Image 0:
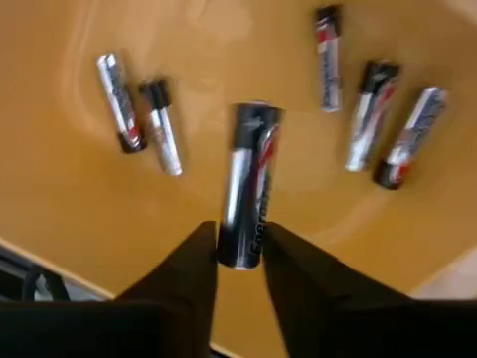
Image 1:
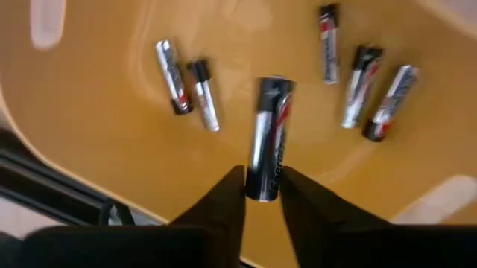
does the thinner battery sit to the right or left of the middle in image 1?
Right.
